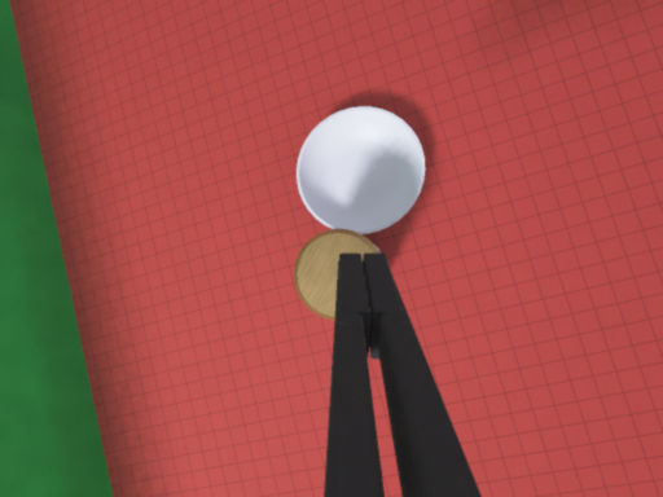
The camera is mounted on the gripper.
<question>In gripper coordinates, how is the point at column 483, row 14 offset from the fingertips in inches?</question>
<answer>5.9 inches to the right, 5.3 inches up, 12.2 inches forward</answer>
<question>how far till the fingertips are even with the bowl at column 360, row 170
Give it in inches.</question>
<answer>~9.7 inches</answer>
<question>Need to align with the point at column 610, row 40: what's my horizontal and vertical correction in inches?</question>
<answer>10.6 inches to the right, 4.2 inches up</answer>
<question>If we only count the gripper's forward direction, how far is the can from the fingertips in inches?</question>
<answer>~4.2 inches</answer>
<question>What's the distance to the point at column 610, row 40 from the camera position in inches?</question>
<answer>~12.3 inches</answer>
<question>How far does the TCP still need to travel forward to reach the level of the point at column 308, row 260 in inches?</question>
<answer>~4.4 inches</answer>
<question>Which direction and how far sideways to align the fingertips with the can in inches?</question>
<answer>0.7 inches to the left</answer>
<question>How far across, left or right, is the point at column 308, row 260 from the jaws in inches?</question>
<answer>1.2 inches to the left</answer>
